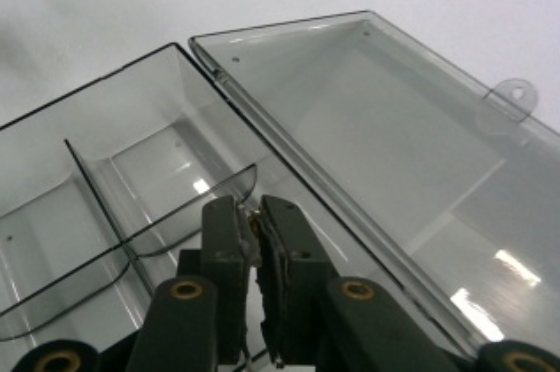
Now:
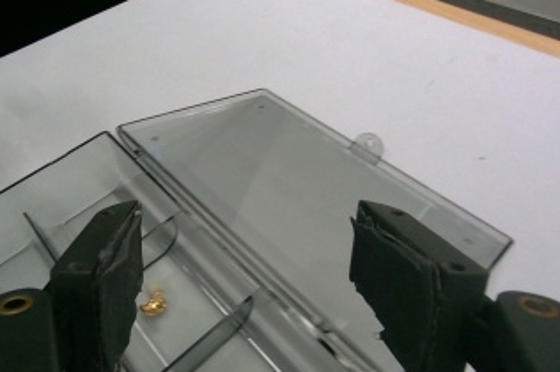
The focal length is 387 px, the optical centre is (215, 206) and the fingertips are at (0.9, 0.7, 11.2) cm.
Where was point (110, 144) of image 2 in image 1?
[179, 60]
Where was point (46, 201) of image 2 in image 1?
[93, 127]
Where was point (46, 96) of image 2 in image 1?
out of view
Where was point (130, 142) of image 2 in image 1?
[207, 60]
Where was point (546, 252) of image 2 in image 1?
out of view
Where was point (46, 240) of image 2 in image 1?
[90, 175]
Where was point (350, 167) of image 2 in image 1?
[482, 123]
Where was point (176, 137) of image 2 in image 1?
[260, 60]
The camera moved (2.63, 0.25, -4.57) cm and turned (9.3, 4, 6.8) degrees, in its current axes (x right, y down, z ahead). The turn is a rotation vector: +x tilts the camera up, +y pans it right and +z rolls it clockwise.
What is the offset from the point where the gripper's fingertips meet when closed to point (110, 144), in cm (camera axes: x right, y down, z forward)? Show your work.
Same point in image 1: (179, 60)
Lens distortion: small
Without the rotation = (179, 60) rotated by (-9.3, -4, -6.8) degrees = (141, 134)
Parallax in x = 141 - 110 = 31 px
Pixels from centre = 141 - 215 = -74 px
Depth = (focal length * move right - pixels from centre * move ahead) / parallax = (387 * 2.63 - (-74) * (-4.57)) / 31 = (1017.81 - 338.18) / 31 = 679.63 / 31 = 21.9 cm
Right of the camera = (x - centre x) * depth / focal length = (110 - 215) * 21.9 / 387 = -5.9 cm
Down from the camera = (y - centre y) * depth / focal length = (144 - 206) * 21.9 / 387 = -3.5 cm
From the fingertips = (right, down, depth) - fingertips = (-5.9, -3.5, 21.9) - (0.9, 0.7, 11.2) = (-6.8, -4.2, 10.7) cm
Is that point where the fingertips would close? no
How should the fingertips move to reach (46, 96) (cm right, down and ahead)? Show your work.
Same point in image 1: out of view, so can't triangulate
Estimated depth ~ 31.4 cm
Right of the camera = (x - centre x) * depth / focal length = (46 - 215) * 31.4 / 387 = -13.7 cm
Down from the camera = (y - centre y) * depth / focal length = (96 - 206) * 31.4 / 387 = -8.9 cm
From the fingertips = (right, down, depth) - fingertips = (-13.7, -8.9, 31.4) - (0.9, 0.7, 11.2) = (-14.6, -9.6, 20.2) cm
Is that point where the fingertips would close? no
